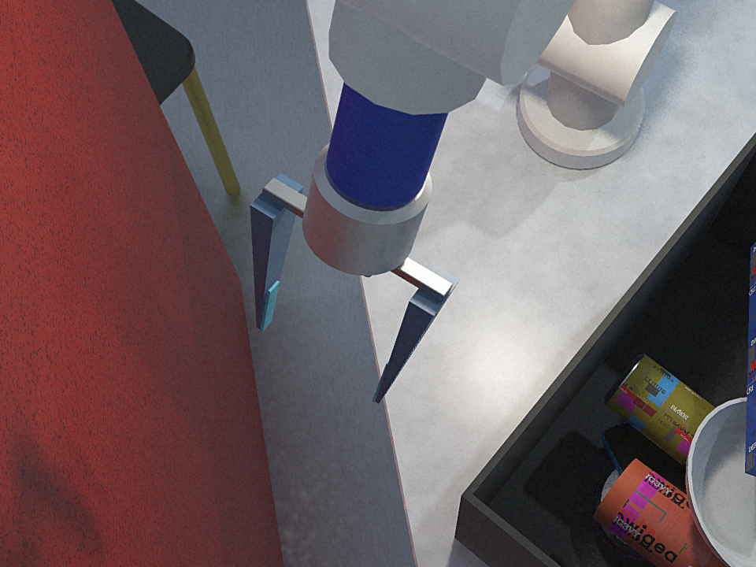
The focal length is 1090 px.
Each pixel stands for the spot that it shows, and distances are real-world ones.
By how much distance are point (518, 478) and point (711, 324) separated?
0.23 meters

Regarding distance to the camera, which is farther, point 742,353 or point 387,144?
point 742,353

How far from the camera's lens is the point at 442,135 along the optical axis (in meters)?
1.09

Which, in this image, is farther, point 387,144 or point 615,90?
point 615,90

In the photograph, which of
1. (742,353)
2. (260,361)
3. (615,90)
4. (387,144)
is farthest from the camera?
(260,361)

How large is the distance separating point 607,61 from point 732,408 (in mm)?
306

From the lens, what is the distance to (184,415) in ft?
3.72

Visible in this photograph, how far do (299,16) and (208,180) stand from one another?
39.0cm

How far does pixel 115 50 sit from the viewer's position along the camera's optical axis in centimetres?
113.8

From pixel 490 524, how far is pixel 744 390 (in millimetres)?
346

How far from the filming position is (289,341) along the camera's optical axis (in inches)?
75.88

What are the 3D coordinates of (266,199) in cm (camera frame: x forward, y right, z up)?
(58.0, -5.9, 4.5)

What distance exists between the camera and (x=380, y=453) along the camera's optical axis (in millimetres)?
1850

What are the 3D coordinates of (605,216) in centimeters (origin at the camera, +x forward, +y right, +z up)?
(105.0, 21.8, 6.4)

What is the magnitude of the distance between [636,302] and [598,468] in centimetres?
18.1

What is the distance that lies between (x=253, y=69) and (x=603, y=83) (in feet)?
4.24

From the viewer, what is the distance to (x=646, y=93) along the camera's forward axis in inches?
43.11

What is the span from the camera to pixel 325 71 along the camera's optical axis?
1.12m

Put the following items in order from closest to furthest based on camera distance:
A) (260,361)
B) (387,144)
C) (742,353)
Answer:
(387,144), (742,353), (260,361)

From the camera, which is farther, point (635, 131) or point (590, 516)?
point (635, 131)

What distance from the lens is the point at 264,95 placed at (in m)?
2.10

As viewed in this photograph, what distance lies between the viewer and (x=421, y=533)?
954 millimetres

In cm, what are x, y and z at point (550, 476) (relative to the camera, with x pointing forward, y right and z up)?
(96.3, 15.2, -17.0)
